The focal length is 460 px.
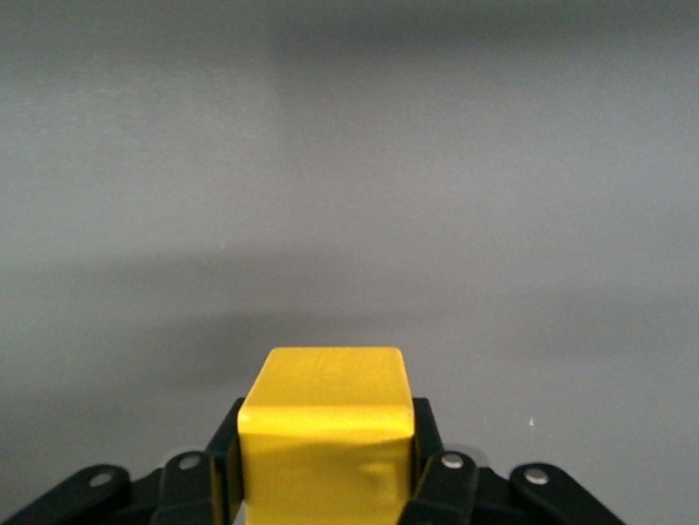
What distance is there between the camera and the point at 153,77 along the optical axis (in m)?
0.34

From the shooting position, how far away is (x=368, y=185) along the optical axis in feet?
1.19

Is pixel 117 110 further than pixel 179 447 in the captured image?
No

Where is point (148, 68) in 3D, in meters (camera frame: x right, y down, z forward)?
(-0.151, -0.146, 0.342)

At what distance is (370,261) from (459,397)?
14.8 centimetres

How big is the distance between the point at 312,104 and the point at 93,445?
0.36m

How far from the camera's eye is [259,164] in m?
0.36

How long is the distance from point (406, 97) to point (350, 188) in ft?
0.27

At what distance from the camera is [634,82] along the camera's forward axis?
347 millimetres

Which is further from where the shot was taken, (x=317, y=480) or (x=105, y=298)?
(x=105, y=298)

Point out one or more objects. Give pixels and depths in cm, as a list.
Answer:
- clean yellow cube [326,430]: 12.6 cm

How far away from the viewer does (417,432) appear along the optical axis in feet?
0.43

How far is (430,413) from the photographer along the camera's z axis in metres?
0.14

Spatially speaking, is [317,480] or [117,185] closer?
[317,480]

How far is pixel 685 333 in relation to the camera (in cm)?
39.2

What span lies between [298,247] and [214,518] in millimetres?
285

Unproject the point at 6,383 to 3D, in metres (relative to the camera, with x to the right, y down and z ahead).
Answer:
(-0.301, 0.106, 0.397)

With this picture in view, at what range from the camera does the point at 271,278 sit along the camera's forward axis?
0.38 metres
